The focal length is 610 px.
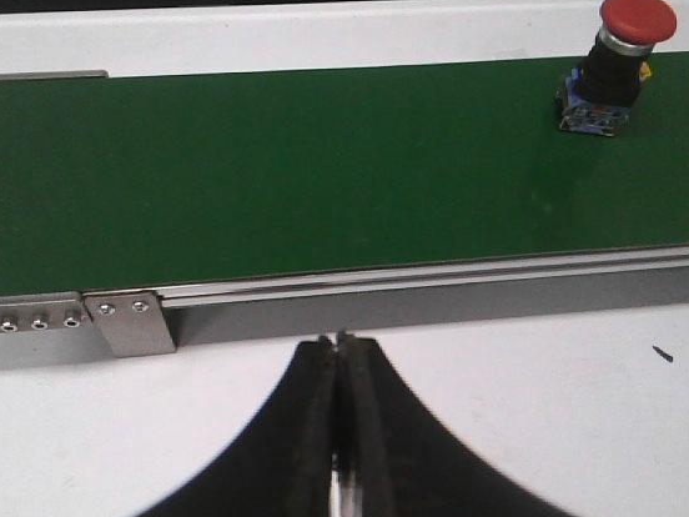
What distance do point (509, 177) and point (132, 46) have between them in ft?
1.06

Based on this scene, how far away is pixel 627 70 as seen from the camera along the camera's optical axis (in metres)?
0.33

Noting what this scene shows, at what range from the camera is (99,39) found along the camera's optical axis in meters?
0.49

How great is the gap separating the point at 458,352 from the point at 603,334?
90 millimetres

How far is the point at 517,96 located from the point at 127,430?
11.72 inches

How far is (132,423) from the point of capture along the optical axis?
1.074ft

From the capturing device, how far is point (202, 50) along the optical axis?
48.9 centimetres

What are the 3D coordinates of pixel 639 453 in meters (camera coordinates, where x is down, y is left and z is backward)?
(0.104, -0.158, -0.337)

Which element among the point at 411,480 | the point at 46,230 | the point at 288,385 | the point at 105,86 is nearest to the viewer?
the point at 411,480

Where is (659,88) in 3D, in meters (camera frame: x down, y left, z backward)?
(-0.107, -0.198, -0.389)

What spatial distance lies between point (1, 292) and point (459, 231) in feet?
0.74

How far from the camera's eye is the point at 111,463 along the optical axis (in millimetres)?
316

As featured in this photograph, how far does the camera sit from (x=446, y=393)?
1.143 ft

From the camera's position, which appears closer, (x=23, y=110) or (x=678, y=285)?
(x=23, y=110)

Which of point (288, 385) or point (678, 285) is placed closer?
point (288, 385)

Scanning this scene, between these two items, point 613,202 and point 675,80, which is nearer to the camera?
point 613,202

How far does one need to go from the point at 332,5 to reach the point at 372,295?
0.949ft

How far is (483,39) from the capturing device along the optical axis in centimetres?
51.9

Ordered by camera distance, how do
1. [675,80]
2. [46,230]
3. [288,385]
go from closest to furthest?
[288,385] < [46,230] < [675,80]

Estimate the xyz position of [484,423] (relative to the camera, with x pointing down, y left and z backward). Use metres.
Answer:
(0.090, -0.077, -0.340)

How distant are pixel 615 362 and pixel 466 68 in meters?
0.20

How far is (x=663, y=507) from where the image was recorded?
32.3cm

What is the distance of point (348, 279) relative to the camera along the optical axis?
307mm
